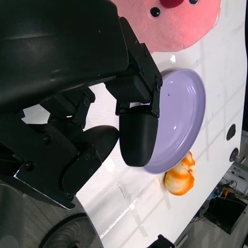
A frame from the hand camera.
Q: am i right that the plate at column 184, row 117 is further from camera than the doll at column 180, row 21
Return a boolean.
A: True
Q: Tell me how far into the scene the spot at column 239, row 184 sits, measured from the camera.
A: 261.3 centimeters
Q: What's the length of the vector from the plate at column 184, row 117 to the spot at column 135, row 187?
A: 17.6 centimeters
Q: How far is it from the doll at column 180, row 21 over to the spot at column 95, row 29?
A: 16.7 centimeters
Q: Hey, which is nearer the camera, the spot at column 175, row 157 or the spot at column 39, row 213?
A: The spot at column 175, row 157
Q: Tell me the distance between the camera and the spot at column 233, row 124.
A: 65.5 centimeters
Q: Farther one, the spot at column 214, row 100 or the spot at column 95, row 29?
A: The spot at column 214, row 100
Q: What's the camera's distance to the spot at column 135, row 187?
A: 40.7 centimeters
